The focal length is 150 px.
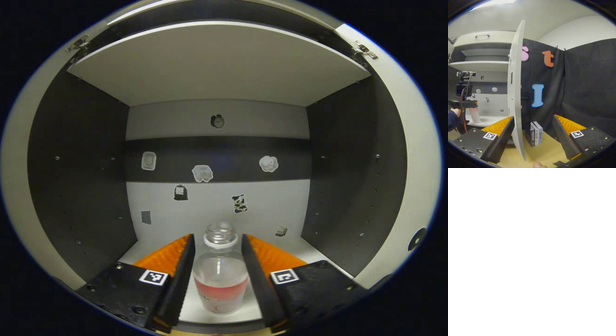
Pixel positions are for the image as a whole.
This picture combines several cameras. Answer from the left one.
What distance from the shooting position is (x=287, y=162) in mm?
316

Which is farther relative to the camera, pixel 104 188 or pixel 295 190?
pixel 295 190

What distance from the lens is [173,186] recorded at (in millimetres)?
315

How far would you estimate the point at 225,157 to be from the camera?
0.315 m

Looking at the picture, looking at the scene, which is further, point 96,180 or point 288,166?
point 288,166

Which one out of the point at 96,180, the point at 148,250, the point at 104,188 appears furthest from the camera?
the point at 148,250

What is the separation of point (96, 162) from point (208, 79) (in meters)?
0.279

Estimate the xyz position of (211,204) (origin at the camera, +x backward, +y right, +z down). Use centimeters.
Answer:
(-31.5, -2.7, 8.9)

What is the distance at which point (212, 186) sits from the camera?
0.315m

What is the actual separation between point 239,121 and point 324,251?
0.391m

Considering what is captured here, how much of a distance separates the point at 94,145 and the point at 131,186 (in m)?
0.156

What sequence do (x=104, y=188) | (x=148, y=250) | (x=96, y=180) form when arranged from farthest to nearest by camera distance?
(x=148, y=250) → (x=104, y=188) → (x=96, y=180)

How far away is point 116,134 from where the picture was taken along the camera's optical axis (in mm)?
275

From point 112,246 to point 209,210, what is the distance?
0.802 feet

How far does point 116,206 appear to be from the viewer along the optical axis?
0.863 ft

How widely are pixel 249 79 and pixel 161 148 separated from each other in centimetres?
25.0

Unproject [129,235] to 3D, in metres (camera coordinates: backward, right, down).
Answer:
(-0.291, -0.242, 0.197)

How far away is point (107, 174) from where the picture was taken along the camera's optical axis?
24.2 cm

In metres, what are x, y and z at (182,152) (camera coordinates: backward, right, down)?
(-0.315, -0.090, -0.038)

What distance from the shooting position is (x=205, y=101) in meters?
0.318

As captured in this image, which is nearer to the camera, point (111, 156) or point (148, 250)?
point (111, 156)

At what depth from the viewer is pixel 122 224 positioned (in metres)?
0.276

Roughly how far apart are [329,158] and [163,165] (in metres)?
0.368
